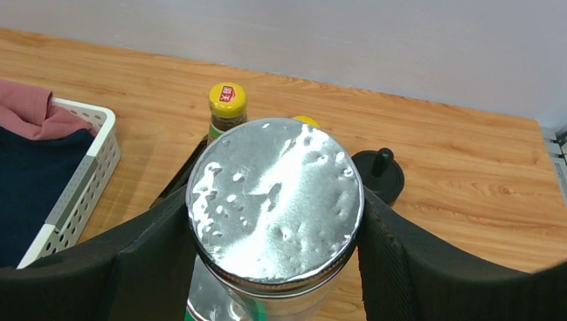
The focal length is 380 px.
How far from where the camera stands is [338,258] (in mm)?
107

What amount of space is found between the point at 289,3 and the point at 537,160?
1.430 ft

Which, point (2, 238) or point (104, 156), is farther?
point (104, 156)

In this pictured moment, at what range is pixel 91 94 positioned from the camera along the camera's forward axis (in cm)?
55.2

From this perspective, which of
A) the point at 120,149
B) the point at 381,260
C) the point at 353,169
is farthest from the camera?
the point at 120,149

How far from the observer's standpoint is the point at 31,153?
41.9cm

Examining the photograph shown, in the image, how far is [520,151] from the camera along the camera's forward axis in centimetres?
56.4

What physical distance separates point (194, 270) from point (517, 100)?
1.831ft

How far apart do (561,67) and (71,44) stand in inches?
29.52

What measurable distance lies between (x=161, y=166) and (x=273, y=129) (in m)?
0.400

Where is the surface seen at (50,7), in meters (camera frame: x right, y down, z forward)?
(-0.356, -0.233, 0.565)

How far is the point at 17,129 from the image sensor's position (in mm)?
407

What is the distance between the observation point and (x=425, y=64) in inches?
21.64

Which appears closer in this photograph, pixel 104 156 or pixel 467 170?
pixel 104 156

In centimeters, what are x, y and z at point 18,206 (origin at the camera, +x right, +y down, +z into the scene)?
(-27.2, 4.7, 39.1)

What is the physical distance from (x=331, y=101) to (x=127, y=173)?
12.32 inches

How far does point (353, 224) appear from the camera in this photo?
0.112m

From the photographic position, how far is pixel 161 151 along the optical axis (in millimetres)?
508

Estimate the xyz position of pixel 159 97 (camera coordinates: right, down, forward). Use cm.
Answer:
(-18.5, -9.4, 56.0)

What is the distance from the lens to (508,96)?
0.575 meters

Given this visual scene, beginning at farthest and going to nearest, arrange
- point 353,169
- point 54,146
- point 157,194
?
point 157,194 → point 54,146 → point 353,169

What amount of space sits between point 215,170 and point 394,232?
5.9 cm

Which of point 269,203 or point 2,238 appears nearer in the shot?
point 269,203
